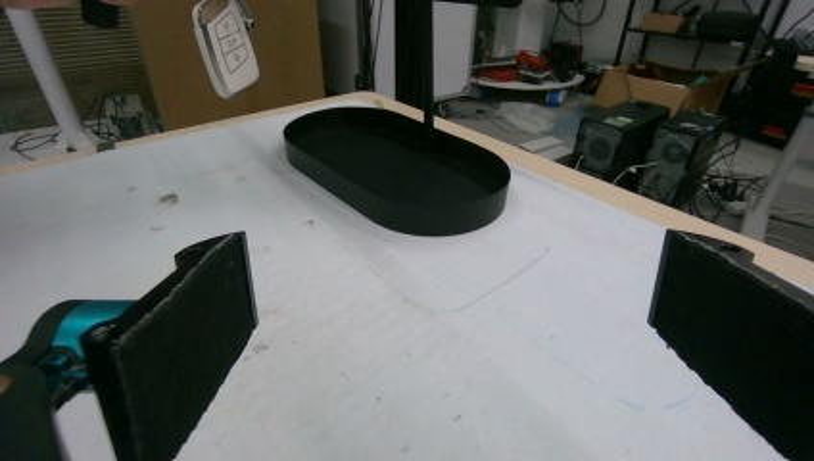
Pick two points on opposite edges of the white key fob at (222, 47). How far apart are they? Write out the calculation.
True size ≈ 3.7 cm
Endpoints: (202, 51), (251, 43)
Apparent size = √((251 - 202)² + (51 - 43)²) = 50 px
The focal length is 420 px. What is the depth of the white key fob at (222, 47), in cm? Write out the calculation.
Distance from the camera = focal length × true size / apparent size = 420 × 3.7 / 50 = 31.1 cm
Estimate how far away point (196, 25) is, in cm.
28.5
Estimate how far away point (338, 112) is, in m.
0.57
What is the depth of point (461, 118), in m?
2.69
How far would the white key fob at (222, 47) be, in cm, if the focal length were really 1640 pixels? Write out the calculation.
Distance from the camera = focal length × true size / apparent size = 1640 × 3.7 / 50 = 121.4 cm
